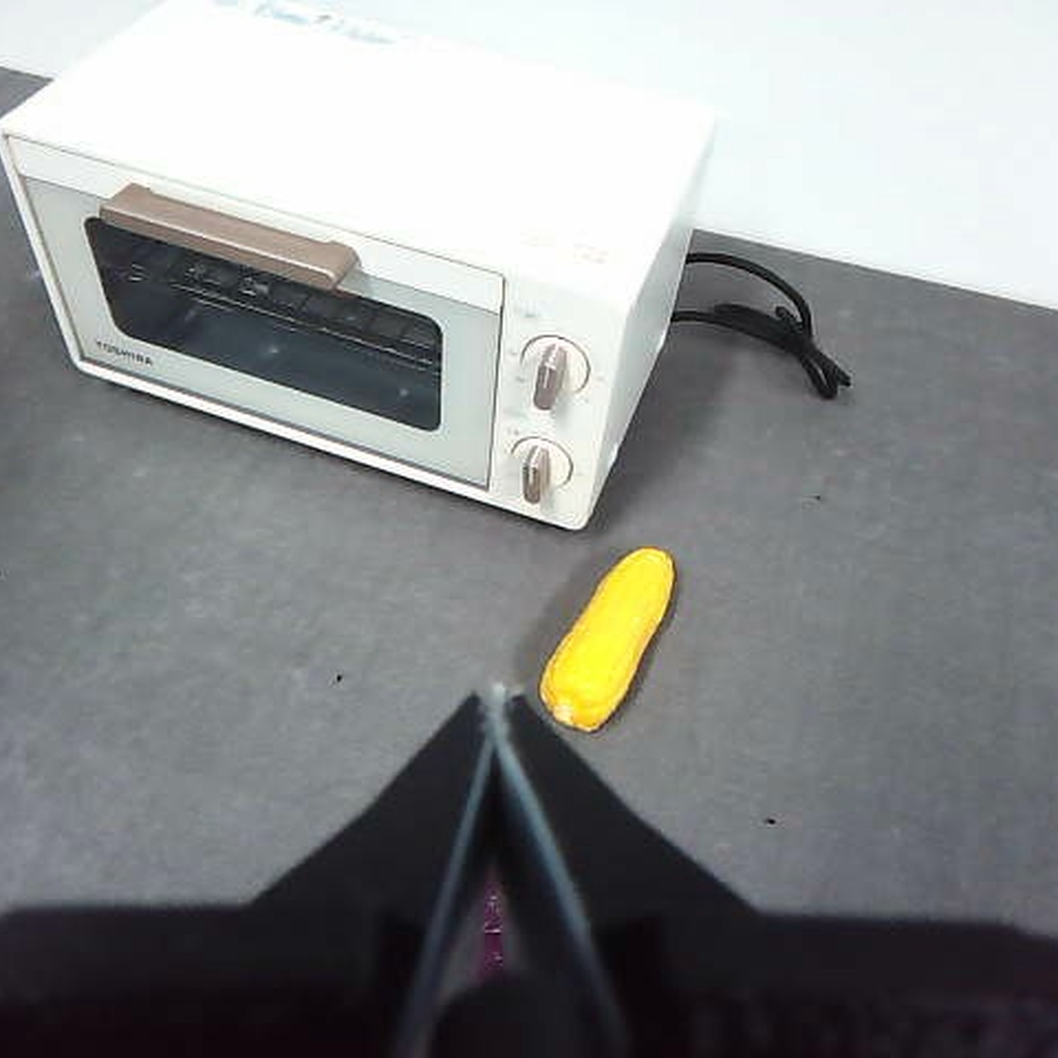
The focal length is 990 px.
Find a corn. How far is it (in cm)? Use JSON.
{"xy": [589, 671], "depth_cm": 53.3}
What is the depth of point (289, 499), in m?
0.646
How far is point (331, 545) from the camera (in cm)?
62.5
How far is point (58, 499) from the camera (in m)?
0.630
